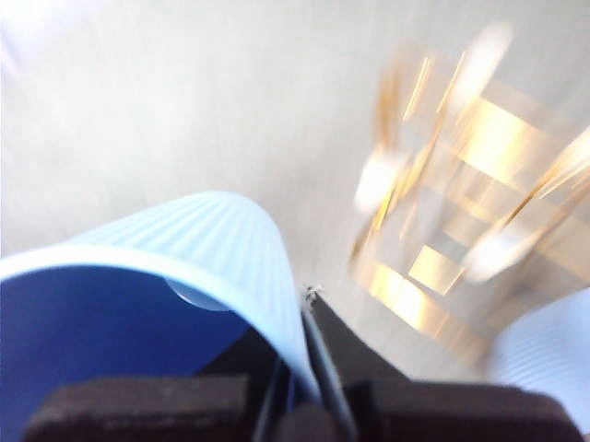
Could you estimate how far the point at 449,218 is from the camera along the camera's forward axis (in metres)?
0.392

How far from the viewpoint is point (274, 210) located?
1.423ft

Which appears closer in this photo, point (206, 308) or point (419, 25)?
point (206, 308)

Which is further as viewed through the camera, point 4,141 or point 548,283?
point 4,141

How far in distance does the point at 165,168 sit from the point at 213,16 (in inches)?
9.36

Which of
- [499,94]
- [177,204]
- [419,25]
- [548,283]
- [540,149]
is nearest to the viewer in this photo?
[177,204]

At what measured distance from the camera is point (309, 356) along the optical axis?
0.103 metres

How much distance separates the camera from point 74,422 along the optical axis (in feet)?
0.173

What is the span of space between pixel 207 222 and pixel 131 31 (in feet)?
1.839

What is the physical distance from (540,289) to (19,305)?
0.369m

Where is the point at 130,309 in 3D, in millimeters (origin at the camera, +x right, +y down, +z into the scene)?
(-64, 34, 156)

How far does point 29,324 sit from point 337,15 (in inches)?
20.16

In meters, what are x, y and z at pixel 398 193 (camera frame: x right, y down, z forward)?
(0.096, -0.026, 0.413)

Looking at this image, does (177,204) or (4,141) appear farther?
(4,141)

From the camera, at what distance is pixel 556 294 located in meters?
0.349

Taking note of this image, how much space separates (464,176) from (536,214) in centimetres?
7.1

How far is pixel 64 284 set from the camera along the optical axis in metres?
0.128

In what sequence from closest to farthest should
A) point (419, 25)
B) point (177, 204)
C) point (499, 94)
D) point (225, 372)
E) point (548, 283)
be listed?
point (225, 372), point (177, 204), point (548, 283), point (499, 94), point (419, 25)

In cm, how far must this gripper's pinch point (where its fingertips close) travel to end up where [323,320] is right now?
2.7

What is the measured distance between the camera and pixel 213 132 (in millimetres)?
491

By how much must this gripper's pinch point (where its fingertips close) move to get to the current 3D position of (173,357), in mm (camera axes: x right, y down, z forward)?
(-47, 25, 19)

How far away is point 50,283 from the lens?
0.401 feet

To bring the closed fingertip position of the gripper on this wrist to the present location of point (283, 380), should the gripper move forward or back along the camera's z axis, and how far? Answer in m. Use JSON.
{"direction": "back", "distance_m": 0.043}

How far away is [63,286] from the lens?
0.128 m

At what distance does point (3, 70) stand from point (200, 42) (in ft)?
1.012

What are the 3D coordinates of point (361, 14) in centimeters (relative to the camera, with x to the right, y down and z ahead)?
(7.3, -25.4, 51.5)

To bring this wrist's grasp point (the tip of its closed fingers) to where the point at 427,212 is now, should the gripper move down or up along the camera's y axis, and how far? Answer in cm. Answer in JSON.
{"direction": "up", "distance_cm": 3.3}
